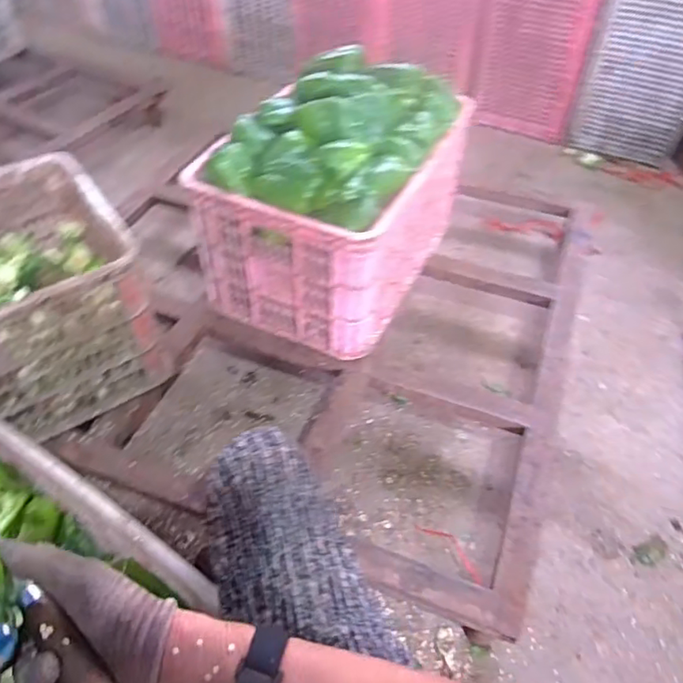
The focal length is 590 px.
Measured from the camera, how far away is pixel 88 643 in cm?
36.6

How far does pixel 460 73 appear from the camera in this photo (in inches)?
68.32

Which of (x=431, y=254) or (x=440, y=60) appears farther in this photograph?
(x=440, y=60)

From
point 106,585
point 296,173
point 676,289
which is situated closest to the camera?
point 106,585

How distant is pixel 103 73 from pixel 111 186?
42.7 centimetres

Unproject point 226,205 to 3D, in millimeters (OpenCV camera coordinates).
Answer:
(-184, -218, 938)

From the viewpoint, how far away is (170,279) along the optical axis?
1371mm

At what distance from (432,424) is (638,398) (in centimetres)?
42.8

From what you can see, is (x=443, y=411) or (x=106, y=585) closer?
(x=106, y=585)

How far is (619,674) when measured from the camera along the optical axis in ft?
2.770

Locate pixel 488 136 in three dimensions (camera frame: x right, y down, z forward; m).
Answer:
(0.451, -0.631, 1.802)

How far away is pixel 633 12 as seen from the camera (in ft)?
4.761

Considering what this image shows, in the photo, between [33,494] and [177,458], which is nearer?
[33,494]

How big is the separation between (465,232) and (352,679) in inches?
50.51

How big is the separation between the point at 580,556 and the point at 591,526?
0.193ft

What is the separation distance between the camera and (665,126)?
1582 millimetres

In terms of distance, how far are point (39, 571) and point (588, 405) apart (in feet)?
3.355

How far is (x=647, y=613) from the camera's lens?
89.8 cm

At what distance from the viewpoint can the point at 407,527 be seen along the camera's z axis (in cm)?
97.7

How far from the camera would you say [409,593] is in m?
0.802

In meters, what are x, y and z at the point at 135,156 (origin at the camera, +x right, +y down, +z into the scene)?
(-0.625, -0.562, 1.777)

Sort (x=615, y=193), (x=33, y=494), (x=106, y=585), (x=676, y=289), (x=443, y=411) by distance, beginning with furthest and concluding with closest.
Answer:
(x=615, y=193) > (x=676, y=289) > (x=443, y=411) > (x=33, y=494) > (x=106, y=585)

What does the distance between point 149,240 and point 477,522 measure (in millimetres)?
961
